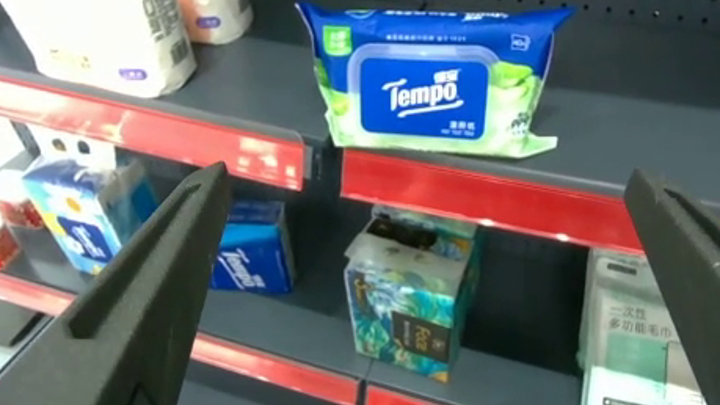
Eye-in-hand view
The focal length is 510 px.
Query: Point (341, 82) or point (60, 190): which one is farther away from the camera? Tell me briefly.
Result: I think point (60, 190).
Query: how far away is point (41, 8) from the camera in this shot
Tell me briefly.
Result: 0.46 meters.
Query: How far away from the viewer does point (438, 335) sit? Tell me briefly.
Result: That's 0.61 meters.
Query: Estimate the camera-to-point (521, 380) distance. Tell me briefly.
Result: Maybe 0.68 meters.
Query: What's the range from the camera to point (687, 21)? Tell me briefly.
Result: Close to 0.53 meters.
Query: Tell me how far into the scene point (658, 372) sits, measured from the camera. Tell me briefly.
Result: Looks like 0.60 meters.
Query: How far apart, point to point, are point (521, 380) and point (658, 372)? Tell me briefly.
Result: They're about 0.17 meters apart.
